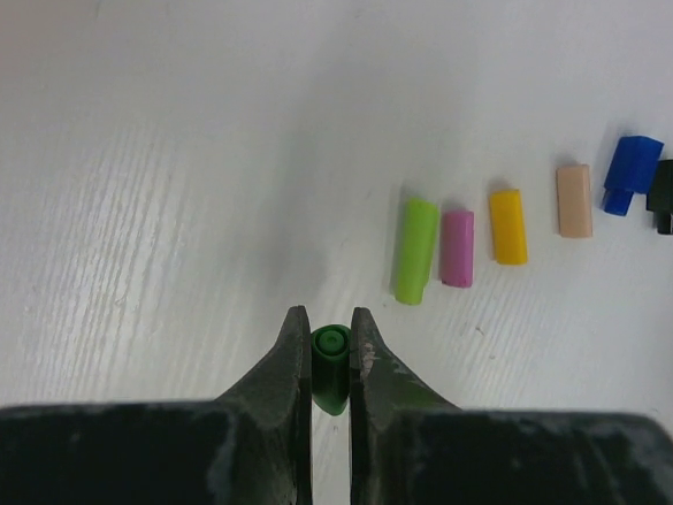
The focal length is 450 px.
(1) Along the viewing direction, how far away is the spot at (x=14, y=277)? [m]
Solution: 0.153
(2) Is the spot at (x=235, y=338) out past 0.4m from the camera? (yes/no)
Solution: No
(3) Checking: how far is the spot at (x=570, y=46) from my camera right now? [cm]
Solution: 18.0
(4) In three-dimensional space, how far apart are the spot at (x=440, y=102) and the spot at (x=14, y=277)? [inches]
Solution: 6.5
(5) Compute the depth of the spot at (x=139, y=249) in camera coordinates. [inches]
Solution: 6.3
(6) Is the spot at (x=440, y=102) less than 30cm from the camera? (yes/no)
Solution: Yes
